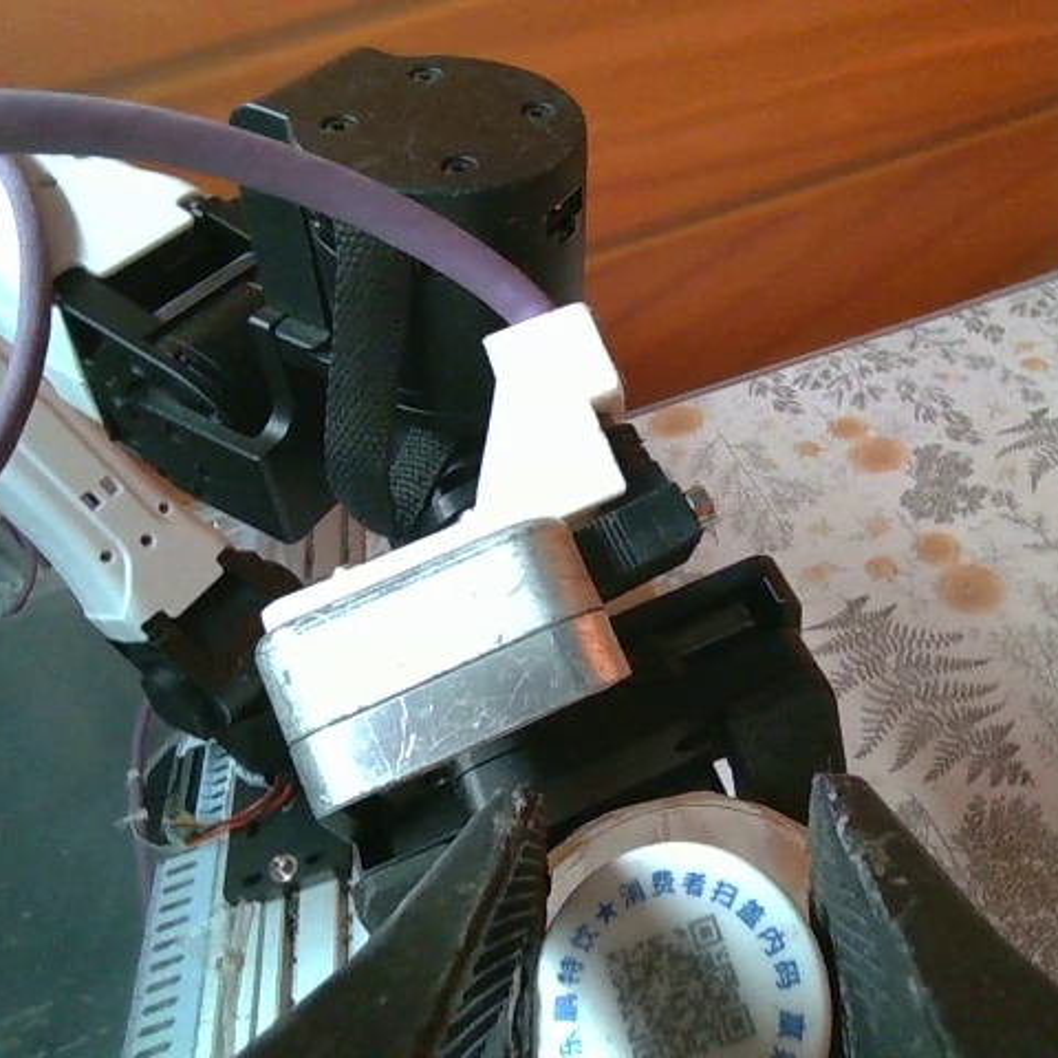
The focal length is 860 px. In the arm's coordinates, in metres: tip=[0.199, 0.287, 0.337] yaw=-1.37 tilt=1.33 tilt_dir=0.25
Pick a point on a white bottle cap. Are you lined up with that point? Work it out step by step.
White bottle cap: pixel (679, 953)
Going straight down, the gripper lands: below the image
Gap right in the image ≈ 0.002 m
Gap up in the image ≈ -0.019 m (measured parallel to the ground, though from here the point appears above the landing spot)
Image right, in the arm's axes = (cos(yaw), sin(yaw)) = (cos(-1.37), sin(-1.37)) = (0.199, -0.980)
Image up, in the arm's axes = (-sin(yaw), cos(yaw)) = (0.980, 0.199)
Move = gap right × image right + gap up × image up = 0.002 × (0.199, -0.980) + (-0.019) × (0.980, 0.199) = (-0.018, -0.006) m
Goal = tip + move = (0.199, 0.287) + (-0.018, -0.006) = (0.181, 0.281) m
Length of the move = √((-0.018)² + (-0.006)²) = 0.019 m
Lined up (within 0.02 m)? 0.019 < 0.02, so yes
